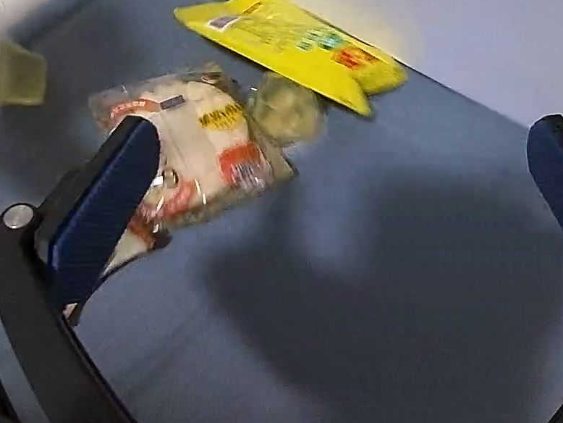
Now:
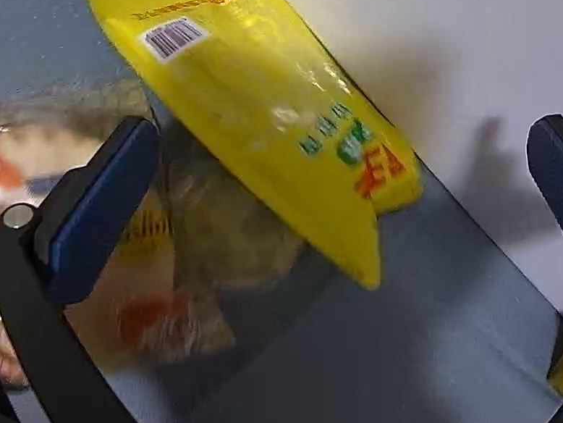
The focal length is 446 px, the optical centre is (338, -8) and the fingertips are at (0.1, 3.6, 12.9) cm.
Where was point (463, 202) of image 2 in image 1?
[429, 75]
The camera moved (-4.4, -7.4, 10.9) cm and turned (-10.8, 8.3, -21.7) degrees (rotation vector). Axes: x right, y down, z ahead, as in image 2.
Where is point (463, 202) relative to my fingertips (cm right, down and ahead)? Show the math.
In image 1: (429, 75)
Lens distortion: too large to triangulate
Depth ≈ 16.9 cm
Right of the camera ≈ 5.3 cm
Down from the camera ≈ 8.9 cm
Offset = (right, down, depth) − fingertips = (5.3, 8.9, 16.9) − (0.1, 3.6, 12.9) = (5.2, 5.3, 4.0) cm
If I closed now, would that point be between the fingertips? no
